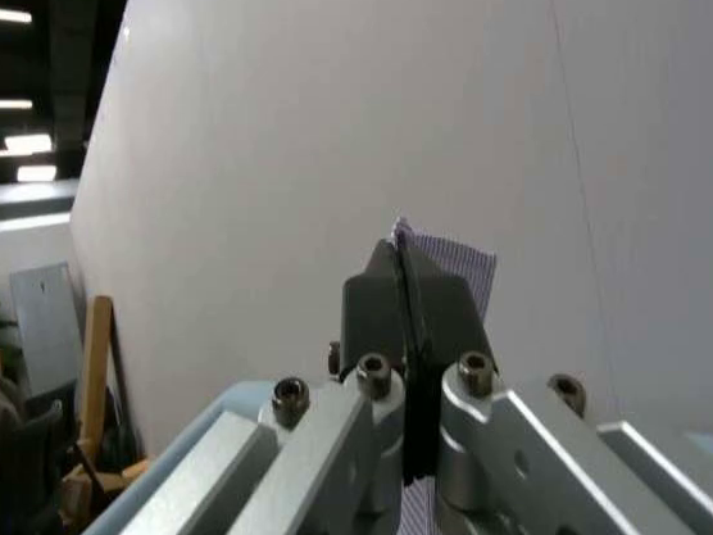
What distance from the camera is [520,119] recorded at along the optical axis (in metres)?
0.60

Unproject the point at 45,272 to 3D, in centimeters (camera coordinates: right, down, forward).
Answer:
(-310.5, 3.9, 411.0)

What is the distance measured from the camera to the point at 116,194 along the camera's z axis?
271.4 cm

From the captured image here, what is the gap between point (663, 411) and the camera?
0.50 m

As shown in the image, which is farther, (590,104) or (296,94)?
(296,94)

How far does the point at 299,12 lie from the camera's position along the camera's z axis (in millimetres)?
968

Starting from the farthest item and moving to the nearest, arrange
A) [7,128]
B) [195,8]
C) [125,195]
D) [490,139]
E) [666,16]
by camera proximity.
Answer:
[7,128], [125,195], [195,8], [490,139], [666,16]

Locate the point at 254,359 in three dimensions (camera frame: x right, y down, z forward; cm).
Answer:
(-34.8, 23.6, 141.6)

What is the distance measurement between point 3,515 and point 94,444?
195.1cm

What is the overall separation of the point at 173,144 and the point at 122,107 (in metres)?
0.84

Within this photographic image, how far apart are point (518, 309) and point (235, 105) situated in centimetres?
97.8

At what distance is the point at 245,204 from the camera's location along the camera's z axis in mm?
1305

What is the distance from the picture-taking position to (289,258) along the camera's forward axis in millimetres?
1150

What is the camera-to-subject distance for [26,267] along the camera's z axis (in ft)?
13.68

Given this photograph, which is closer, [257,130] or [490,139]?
[490,139]

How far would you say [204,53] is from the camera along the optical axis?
1392 mm

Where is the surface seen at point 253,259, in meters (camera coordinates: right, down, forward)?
(-0.327, -0.018, 1.318)

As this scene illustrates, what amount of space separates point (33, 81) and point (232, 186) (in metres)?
4.92

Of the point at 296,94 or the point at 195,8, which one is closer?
the point at 296,94

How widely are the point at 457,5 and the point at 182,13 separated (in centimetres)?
120.9

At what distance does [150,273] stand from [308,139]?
1.67 meters

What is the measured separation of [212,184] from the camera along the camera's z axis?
1.49 m

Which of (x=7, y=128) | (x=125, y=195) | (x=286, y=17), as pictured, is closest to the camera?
(x=286, y=17)
